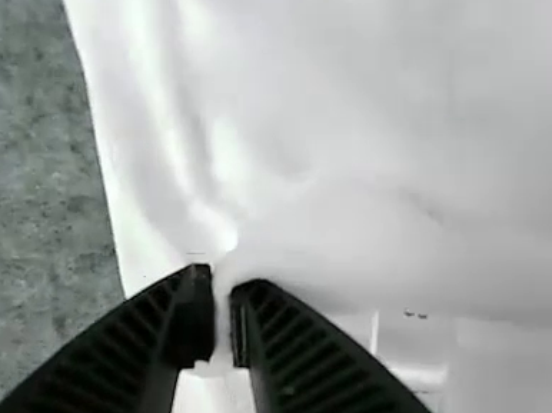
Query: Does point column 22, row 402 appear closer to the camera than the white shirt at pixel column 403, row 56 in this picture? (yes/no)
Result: Yes.
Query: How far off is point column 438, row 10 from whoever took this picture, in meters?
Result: 0.139 m.
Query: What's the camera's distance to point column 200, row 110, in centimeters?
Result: 13.9 cm.
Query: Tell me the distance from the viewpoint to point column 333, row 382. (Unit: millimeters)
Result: 97 mm.
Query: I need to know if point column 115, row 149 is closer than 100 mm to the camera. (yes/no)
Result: No.
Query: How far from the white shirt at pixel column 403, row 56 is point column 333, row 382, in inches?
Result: 3.0 in.
